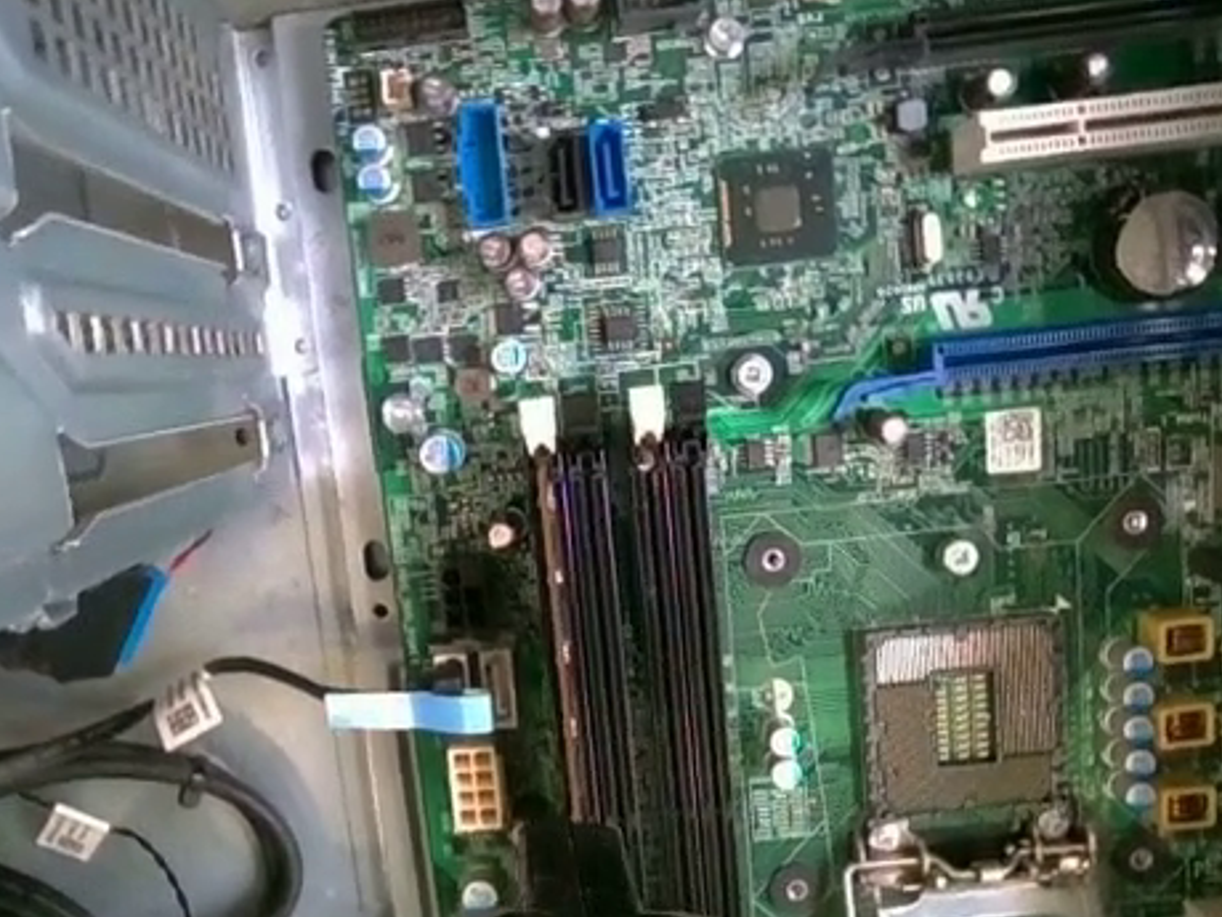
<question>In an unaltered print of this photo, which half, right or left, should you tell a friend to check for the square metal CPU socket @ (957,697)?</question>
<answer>right</answer>
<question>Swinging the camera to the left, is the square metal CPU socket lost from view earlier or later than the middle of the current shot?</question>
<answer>earlier</answer>
